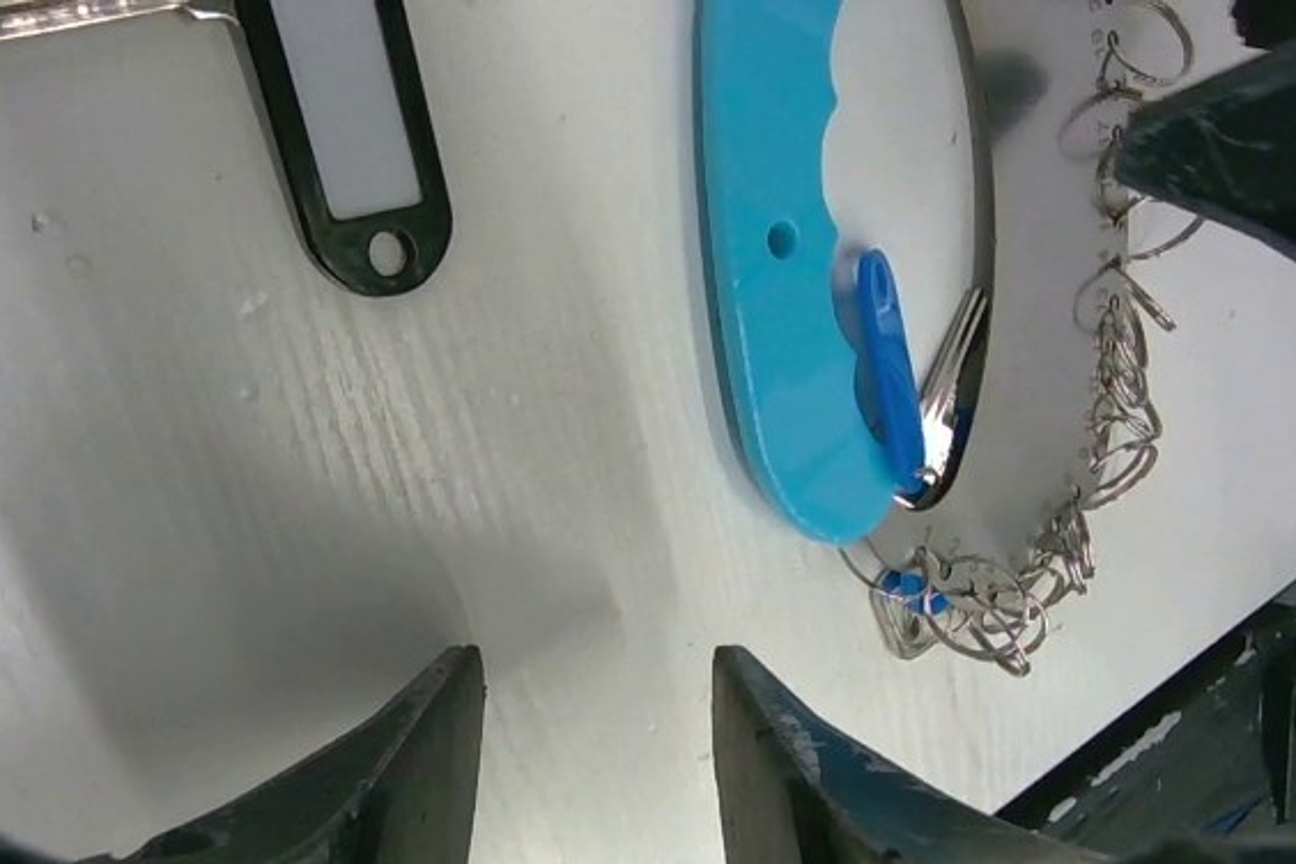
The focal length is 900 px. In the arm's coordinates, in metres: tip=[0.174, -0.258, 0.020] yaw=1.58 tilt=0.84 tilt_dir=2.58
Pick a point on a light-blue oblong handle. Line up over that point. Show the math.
Light-blue oblong handle: pixel (764, 70)
Going straight down, the gripper lands at: (557, 646)
Error right in the image ≈ 0.035 m
Error up in the image ≈ 0.097 m
Image right, in the arm's axes = (cos(yaw), sin(yaw)) = (cos(1.58), sin(1.58)) = (-0.009, 1.000)
Image up, in the arm's axes = (-sin(yaw), cos(yaw)) = (-1.000, -0.009)
Move = error right * image right + error up * image up = 0.035 * (-0.009, 1.000) + 0.097 * (-1.000, -0.009) = (-0.097, 0.034) m
New position = tip + move = (0.174, -0.258) + (-0.097, 0.034) = (0.077, -0.224) m
Length of the move = sqrt((-0.097)^2 + 0.034^2) = 0.103 m
Lined up before moving (within 0.02 m)? 0.103 >= 0.02, so no
